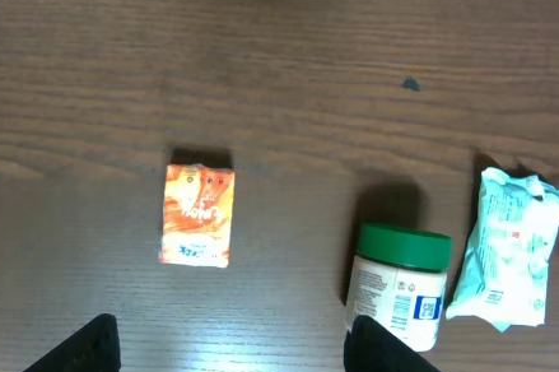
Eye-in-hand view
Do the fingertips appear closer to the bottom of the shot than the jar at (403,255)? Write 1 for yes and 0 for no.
1
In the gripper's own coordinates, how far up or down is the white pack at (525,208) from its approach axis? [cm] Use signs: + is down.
8.3
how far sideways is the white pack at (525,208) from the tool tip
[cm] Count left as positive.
-23.4
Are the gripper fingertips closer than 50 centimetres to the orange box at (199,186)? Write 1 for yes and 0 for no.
1
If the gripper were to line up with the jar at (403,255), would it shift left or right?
right
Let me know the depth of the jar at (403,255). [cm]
28.6
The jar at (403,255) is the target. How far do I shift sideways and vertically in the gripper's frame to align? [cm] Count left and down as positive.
(-12.0, 9.3)
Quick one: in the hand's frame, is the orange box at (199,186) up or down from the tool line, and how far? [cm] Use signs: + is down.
6.0
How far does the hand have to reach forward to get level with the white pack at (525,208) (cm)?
21.6
